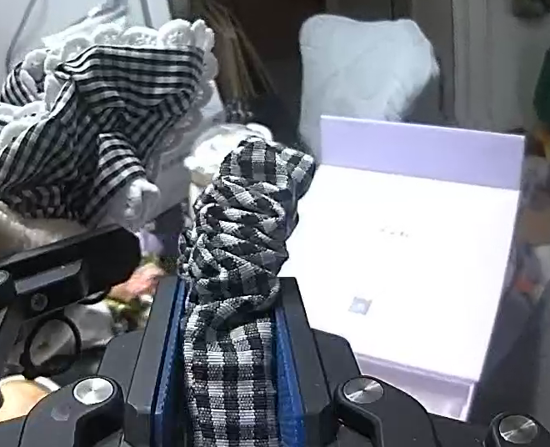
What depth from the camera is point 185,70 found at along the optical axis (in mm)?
171

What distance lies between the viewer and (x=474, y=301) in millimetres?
395

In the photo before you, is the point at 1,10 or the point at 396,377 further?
the point at 1,10

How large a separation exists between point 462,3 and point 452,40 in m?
0.174

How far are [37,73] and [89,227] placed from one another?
0.056 m

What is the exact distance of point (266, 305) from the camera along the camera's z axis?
0.363 ft

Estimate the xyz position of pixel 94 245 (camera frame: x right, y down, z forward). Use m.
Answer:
(-0.052, 0.007, 0.143)

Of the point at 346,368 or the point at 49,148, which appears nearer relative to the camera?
the point at 346,368

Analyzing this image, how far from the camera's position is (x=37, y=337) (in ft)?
0.444

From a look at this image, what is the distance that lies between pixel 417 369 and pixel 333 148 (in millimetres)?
276

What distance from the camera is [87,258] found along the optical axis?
14.1 centimetres

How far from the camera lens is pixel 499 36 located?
1815 millimetres

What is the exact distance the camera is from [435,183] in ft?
1.682

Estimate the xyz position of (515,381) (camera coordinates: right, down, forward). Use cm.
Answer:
(29.3, 19.8, 55.8)

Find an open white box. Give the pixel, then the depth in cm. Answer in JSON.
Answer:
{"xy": [413, 246], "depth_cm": 45.4}

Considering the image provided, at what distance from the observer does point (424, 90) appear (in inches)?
20.48

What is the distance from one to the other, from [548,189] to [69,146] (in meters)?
1.770
